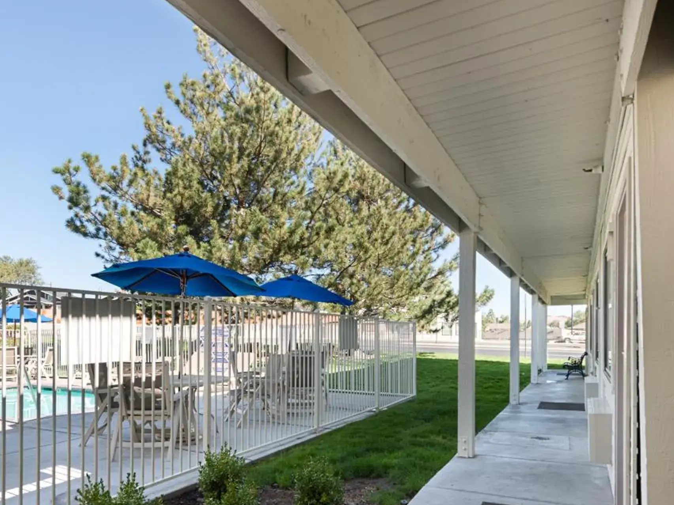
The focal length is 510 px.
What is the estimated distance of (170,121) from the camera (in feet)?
42.6

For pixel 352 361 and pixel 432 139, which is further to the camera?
pixel 352 361

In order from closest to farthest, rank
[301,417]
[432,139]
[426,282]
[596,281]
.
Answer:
[432,139] → [301,417] → [596,281] → [426,282]

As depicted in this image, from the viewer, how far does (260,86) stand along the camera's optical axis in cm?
1276

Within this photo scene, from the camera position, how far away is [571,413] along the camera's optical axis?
797 centimetres

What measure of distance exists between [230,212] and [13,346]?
29.3 feet

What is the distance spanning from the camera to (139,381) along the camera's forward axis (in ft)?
15.3

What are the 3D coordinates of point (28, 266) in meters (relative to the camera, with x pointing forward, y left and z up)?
(45.03, 27.37, -1.41)

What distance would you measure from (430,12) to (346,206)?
1221 cm

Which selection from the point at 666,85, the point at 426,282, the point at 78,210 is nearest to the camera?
the point at 666,85

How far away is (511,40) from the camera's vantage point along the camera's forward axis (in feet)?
8.32

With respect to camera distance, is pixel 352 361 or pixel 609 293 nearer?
pixel 609 293

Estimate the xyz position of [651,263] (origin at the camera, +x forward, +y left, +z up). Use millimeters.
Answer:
(2228, -1364, -60)

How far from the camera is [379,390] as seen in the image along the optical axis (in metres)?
8.77

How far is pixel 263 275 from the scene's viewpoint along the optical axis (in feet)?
42.8

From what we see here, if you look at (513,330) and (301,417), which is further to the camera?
(513,330)

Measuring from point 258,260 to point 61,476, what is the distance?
843 centimetres

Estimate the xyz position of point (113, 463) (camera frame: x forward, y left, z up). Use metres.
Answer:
(4.74, 2.17, -2.05)

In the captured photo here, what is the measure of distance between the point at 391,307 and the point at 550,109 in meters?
13.9

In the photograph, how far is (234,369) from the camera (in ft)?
17.5

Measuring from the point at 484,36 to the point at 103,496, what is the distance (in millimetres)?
3224

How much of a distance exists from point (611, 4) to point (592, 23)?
14 cm

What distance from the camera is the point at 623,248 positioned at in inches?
127
